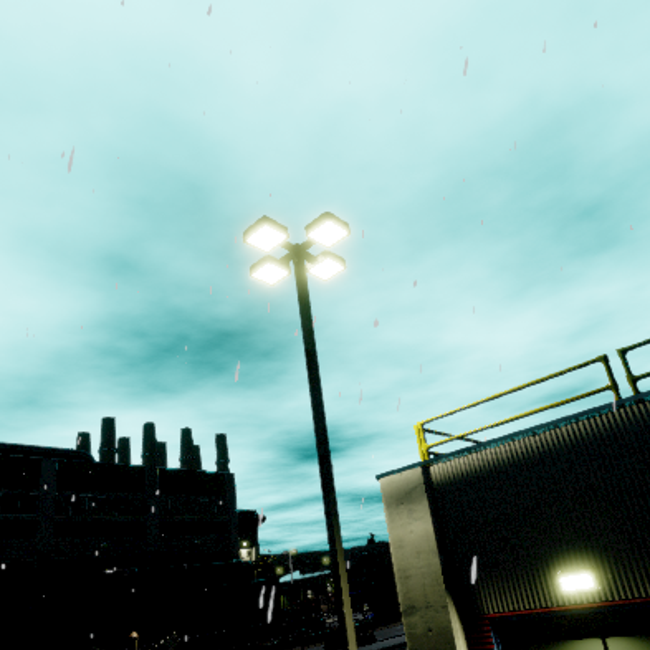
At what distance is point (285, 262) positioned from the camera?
38.7 ft

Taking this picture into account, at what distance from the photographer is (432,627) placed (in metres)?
7.86

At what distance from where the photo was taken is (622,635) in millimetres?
6422

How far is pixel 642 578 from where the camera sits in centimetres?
637

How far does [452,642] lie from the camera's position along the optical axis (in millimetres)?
7576

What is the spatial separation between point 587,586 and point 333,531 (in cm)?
397

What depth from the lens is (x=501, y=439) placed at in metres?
7.93

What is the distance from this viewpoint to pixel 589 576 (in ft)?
21.8

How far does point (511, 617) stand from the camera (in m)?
7.35

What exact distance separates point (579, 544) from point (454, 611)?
7.25 ft

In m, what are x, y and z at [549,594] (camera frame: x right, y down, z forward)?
(3.21, 3.84, 7.05)

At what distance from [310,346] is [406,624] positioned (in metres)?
5.21

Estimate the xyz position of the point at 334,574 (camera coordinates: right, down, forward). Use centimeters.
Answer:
(19, 420, 847)

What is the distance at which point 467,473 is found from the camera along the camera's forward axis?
332 inches

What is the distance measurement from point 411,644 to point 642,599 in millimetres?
3574

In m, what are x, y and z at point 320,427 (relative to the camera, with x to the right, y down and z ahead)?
(-0.05, 1.93, 9.61)

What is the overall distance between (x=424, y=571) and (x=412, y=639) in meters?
1.08

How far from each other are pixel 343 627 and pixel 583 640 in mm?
3546
